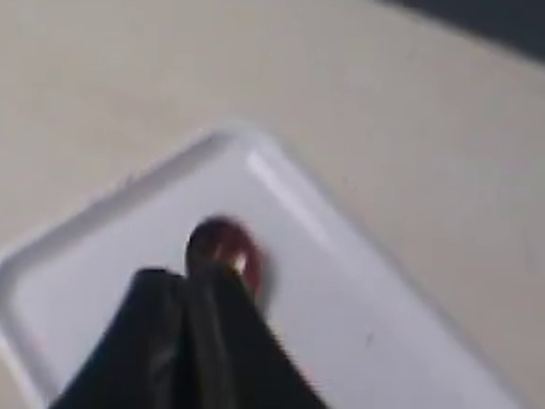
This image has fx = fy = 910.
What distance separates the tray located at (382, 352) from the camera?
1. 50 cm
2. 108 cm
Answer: 1.
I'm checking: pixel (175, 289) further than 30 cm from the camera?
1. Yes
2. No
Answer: 2.
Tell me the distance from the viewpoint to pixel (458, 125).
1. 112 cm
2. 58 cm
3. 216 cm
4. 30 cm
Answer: 2.
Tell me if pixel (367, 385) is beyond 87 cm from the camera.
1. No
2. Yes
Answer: 1.
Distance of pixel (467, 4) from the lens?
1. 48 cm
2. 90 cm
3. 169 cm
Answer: 2.
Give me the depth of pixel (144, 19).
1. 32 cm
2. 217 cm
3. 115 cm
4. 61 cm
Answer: 4.
